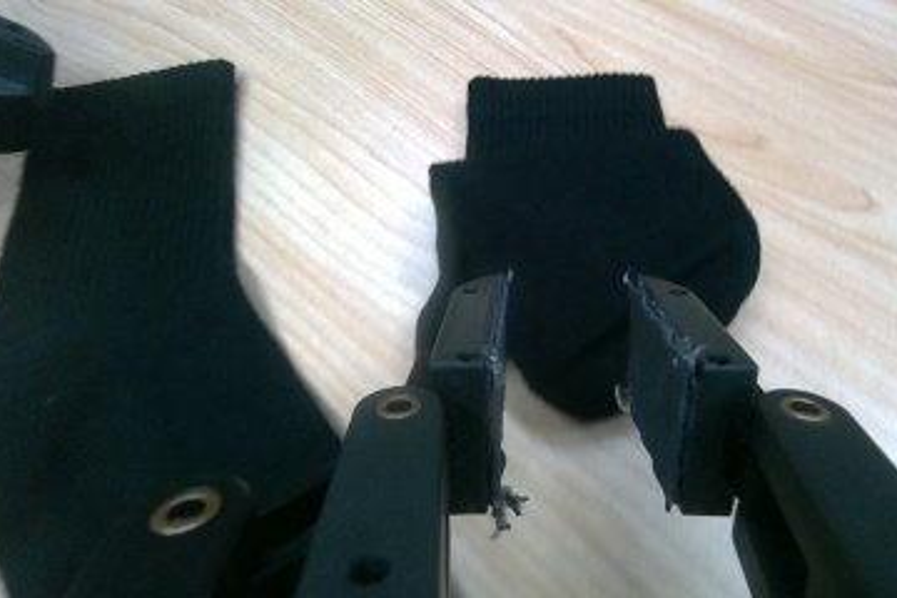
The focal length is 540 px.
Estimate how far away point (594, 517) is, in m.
0.139
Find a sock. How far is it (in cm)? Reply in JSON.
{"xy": [586, 195], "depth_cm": 18.3}
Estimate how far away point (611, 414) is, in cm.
14.8
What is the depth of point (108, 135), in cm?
19.8
